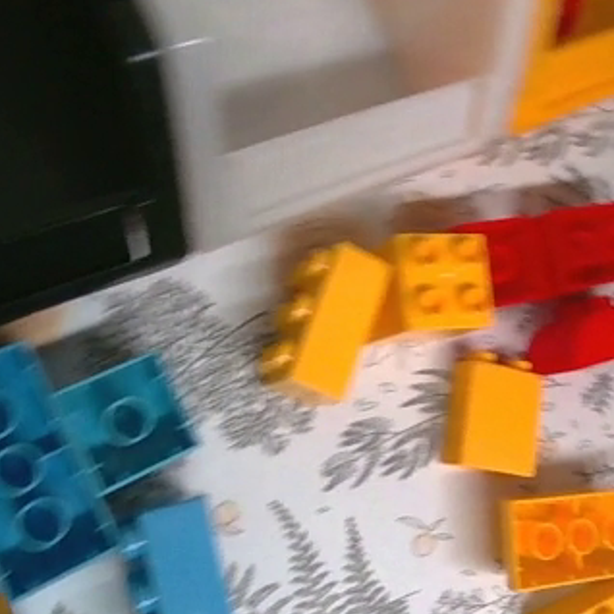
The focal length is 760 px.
Q1. If the arm reached for the image centre instead of the blue brick at pixel (124,414), which way would it be off from the blue brick at pixel (124,414), left or right?
A1. right

Q2. If a sheet were pulled sideways across the picture so it covered the orange plastic brick at pixel (560,539) before the blue brick at pixel (124,414), which side would it come from, left or right?
A2. right

